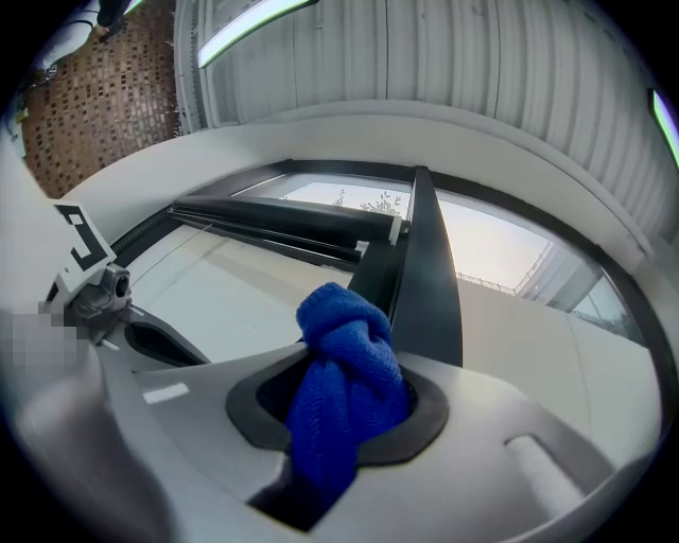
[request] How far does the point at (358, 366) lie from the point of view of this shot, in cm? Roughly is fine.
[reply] 7 cm.
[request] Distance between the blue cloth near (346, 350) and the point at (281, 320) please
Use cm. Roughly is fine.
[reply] 19 cm.
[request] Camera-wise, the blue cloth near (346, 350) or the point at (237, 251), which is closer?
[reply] The blue cloth near (346, 350).
